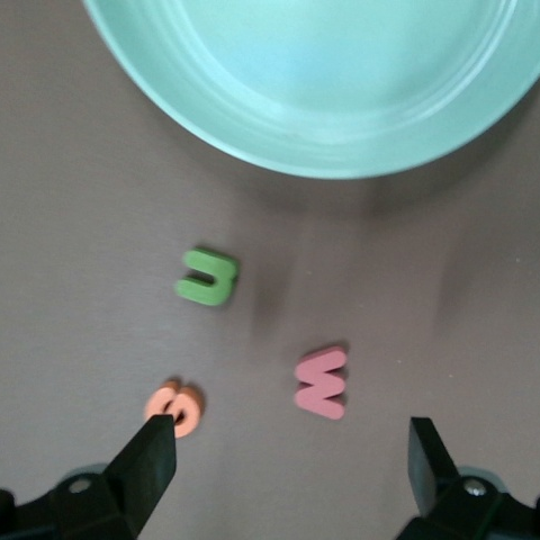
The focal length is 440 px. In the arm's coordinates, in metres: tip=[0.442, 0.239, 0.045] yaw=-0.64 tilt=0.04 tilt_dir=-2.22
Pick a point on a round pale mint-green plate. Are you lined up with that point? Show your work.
Round pale mint-green plate: pixel (320, 89)
Going straight down, the gripper lands at: (301, 377)
Gap right in the image ≈ 0.011 m
Gap up in the image ≈ 0.133 m
Image right, in the arm's axes = (cos(yaw), sin(yaw)) = (cos(-0.64), sin(-0.64)) = (0.802, -0.597)
Image up, in the arm's axes = (-sin(yaw), cos(yaw)) = (0.597, 0.802)
Move = gap right × image right + gap up × image up = 0.011 × (0.802, -0.597) + 0.133 × (0.597, 0.802) = (0.088, 0.100) m
Target = tip + move = (0.442, 0.239) + (0.088, 0.100) = (0.530, 0.339) m
Length of the move = √(0.088² + 0.100²) = 0.133 m
Lined up (within 0.02 m)? 0.133 ≥ 0.02, so no
